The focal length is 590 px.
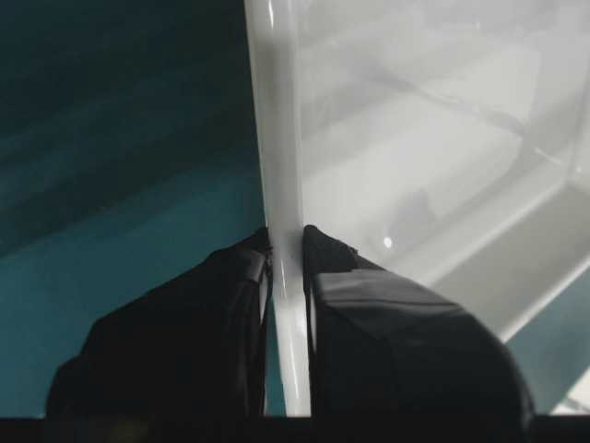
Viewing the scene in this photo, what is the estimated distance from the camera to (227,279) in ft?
0.385

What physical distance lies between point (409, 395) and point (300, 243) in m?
0.077

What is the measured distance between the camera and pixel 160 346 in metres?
0.087

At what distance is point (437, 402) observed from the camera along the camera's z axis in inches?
2.95

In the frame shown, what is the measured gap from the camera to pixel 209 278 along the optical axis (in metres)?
0.115

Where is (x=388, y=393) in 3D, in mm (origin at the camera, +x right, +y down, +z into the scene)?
(14, 23, 78)

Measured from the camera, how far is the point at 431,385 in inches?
3.04

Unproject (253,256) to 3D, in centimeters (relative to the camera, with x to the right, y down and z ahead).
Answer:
(-0.7, 0.9, 13.3)

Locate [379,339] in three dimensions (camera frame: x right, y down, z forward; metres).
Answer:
(0.015, 0.019, 0.090)

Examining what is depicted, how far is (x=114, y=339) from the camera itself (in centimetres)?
8.8

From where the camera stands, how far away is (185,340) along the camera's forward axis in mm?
89

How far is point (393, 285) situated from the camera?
0.111m

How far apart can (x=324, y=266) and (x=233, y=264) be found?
0.76 inches

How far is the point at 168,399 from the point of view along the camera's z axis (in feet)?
0.250
